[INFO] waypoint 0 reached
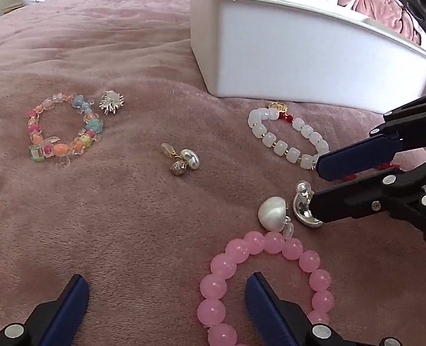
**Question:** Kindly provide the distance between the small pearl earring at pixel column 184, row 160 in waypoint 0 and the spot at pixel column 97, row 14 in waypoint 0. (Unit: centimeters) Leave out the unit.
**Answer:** 53.2

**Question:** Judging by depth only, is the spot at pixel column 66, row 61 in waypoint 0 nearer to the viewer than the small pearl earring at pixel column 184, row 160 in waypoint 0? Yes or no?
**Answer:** No

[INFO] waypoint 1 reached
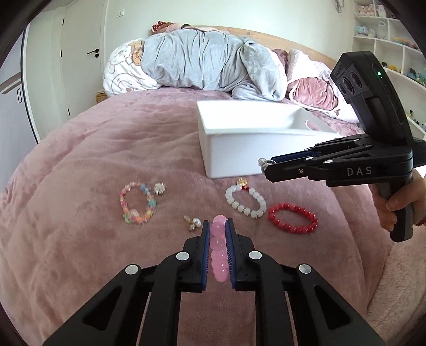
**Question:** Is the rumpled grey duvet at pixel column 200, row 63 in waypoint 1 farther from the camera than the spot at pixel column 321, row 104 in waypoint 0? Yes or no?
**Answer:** Yes

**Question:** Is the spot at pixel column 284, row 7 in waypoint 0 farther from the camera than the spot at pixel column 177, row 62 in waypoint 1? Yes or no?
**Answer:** No

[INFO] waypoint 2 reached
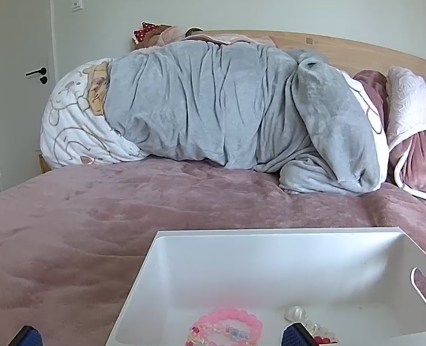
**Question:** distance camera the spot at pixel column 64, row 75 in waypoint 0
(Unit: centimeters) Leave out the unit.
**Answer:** 23.5

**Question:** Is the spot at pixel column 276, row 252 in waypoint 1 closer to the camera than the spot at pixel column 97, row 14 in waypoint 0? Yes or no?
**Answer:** Yes

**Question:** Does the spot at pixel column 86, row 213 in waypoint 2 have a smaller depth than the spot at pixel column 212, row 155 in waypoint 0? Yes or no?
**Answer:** No

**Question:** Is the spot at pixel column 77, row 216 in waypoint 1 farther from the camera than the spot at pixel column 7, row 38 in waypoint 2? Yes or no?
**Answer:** No

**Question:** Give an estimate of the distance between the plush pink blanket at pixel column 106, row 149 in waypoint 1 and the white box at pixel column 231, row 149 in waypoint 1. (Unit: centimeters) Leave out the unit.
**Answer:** 30.2

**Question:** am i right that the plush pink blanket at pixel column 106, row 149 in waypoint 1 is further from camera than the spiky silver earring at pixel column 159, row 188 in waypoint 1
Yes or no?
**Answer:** Yes

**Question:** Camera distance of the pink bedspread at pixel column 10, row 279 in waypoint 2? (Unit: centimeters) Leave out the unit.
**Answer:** 33.3

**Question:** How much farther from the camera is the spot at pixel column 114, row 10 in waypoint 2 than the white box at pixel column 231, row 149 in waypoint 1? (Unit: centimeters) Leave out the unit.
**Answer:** 122.4

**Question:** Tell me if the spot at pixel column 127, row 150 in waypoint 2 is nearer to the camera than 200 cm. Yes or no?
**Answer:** Yes

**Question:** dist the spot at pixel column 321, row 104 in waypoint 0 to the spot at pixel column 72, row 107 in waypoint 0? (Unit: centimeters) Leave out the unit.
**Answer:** 23.3

